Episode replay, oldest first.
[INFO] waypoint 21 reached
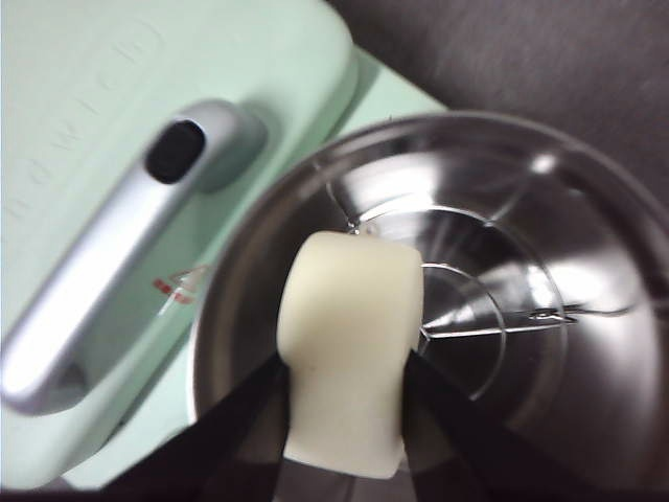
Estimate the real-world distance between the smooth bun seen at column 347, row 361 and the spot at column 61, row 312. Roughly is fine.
Around 11 cm

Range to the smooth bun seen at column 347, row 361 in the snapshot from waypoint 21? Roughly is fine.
Around 12 cm

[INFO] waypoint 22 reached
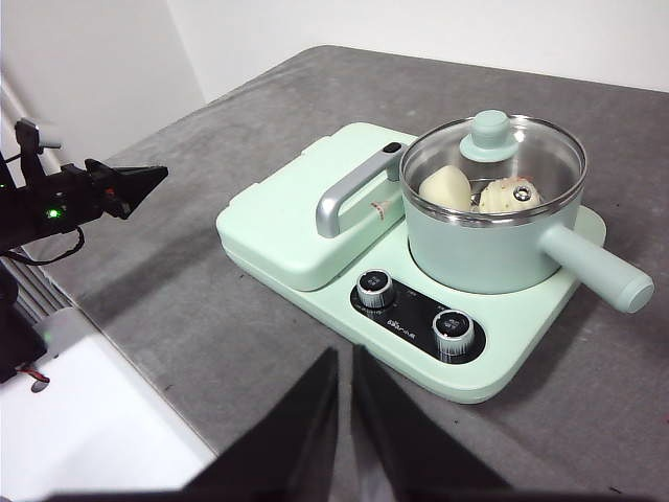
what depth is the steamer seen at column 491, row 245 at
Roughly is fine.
Around 38 cm

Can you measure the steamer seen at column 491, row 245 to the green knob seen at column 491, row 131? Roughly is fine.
Around 9 cm

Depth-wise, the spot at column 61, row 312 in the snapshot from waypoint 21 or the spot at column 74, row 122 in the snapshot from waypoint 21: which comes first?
The spot at column 61, row 312 in the snapshot from waypoint 21

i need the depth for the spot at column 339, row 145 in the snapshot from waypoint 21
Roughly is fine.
Around 15 cm

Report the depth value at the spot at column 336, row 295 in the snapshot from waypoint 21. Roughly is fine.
Around 12 cm

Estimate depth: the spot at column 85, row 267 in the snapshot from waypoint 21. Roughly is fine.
Around 16 cm

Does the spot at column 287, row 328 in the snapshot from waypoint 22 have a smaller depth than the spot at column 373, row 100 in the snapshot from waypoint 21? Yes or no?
No

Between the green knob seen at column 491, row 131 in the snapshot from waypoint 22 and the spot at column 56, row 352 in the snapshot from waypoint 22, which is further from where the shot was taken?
The spot at column 56, row 352 in the snapshot from waypoint 22

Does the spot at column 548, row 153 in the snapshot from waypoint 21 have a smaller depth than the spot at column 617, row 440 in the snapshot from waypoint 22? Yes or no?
Yes

